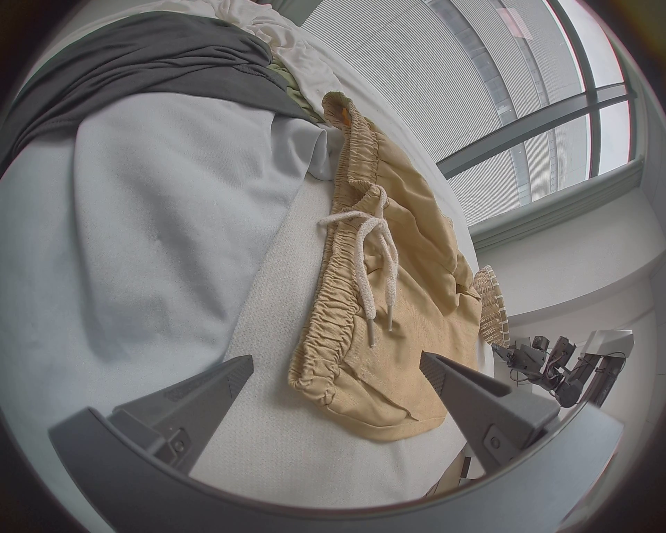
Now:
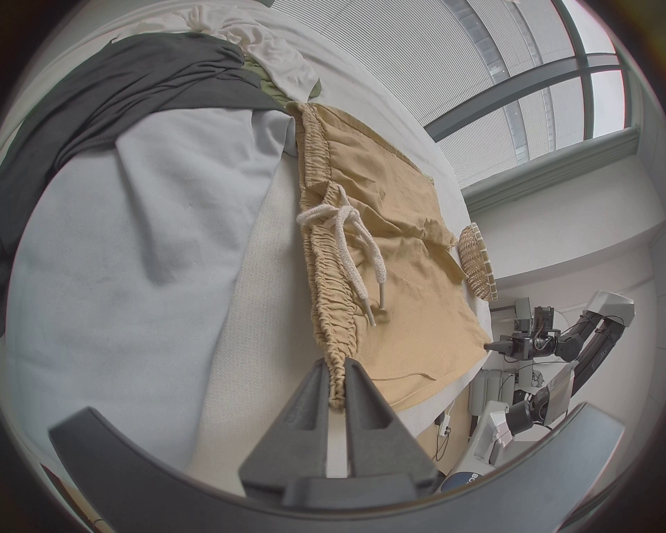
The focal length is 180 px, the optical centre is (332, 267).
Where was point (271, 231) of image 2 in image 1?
[281, 284]
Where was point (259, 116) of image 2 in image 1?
[282, 123]
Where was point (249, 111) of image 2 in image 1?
[270, 114]
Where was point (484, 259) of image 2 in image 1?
[499, 305]
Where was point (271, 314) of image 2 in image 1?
[274, 407]
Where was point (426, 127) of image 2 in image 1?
[437, 164]
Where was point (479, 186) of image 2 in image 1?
[485, 226]
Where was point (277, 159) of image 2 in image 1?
[299, 181]
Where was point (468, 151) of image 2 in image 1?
[476, 190]
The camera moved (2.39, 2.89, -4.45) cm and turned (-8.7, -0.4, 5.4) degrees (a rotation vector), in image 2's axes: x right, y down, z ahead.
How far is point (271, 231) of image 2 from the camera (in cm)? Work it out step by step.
Match in image 1: (281, 284)
Lens distortion: small
Without the rotation = (281, 284) rotated by (8.7, 0.4, -5.4) degrees = (283, 261)
Shift in y = 261 - 231 = 30 px
Pixels from centre = 261 - 267 = -6 px
Depth = (focal length * move down - pixels from centre * move ahead) / shift = (180 * 2.89 - (-6) * (-4.45)) / 30 = (520.2 - 26.7) / 30 = 493.5 / 30 = 16.4 cm
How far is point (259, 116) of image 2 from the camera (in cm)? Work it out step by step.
Match in image 1: (282, 123)
Lens distortion: too large to triangulate
Depth by eye ~ 14.3 cm
